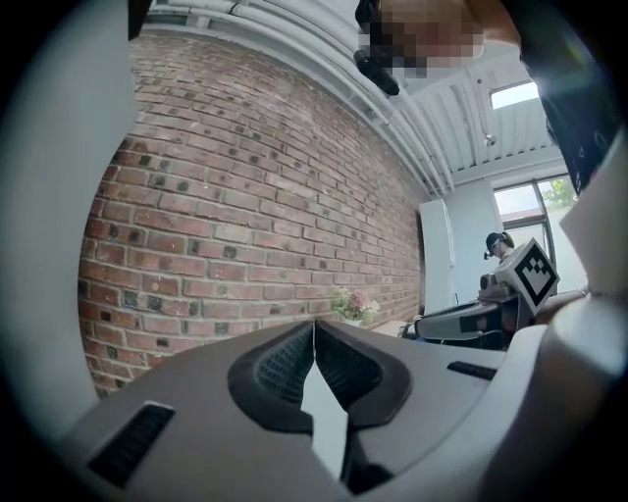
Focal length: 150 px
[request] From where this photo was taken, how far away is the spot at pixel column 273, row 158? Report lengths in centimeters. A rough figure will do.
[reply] It's roughly 56 cm from the lens.
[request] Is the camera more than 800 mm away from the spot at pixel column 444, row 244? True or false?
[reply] true
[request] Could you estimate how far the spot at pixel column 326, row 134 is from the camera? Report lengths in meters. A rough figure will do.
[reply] About 0.78 m from the camera.
